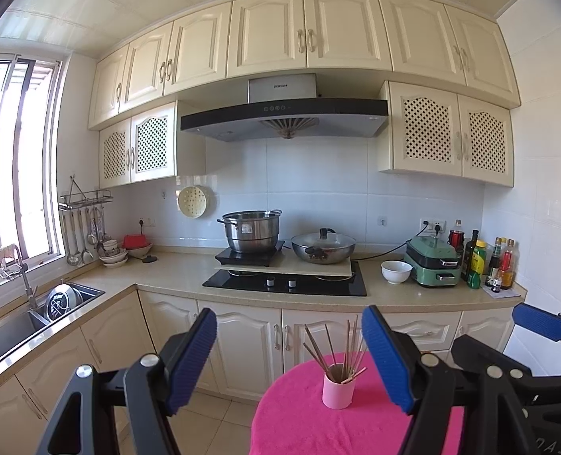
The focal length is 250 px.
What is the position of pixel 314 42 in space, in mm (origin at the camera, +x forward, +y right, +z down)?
(869, 142, -841)

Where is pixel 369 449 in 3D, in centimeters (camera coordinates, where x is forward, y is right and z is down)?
(35.4, 20.0, 49.6)

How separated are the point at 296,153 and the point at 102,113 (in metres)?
1.333

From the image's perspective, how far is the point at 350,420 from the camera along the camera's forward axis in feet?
1.485

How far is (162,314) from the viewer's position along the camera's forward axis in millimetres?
1150

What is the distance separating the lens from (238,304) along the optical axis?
3.359 ft

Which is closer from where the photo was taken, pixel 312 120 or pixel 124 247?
pixel 312 120

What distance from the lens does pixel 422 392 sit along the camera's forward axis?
0.061 m

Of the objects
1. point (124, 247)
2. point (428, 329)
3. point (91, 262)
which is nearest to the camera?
point (428, 329)

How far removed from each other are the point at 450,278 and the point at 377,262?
50.3 centimetres

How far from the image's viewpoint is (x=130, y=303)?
1093 mm

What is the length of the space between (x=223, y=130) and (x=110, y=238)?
118.3cm

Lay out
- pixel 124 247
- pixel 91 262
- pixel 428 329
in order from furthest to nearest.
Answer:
pixel 124 247
pixel 91 262
pixel 428 329

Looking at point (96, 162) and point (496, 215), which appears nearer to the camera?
point (496, 215)

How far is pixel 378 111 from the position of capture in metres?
0.820

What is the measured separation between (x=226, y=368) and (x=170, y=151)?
1233 mm

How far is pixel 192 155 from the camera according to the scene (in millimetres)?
1402

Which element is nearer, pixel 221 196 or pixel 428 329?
pixel 428 329

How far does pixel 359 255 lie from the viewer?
4.735ft

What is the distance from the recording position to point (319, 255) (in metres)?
1.075

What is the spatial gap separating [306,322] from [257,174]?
36.46 inches

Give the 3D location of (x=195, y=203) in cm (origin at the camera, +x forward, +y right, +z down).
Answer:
(158.0, -56.5, -16.6)

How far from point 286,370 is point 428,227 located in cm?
115.8
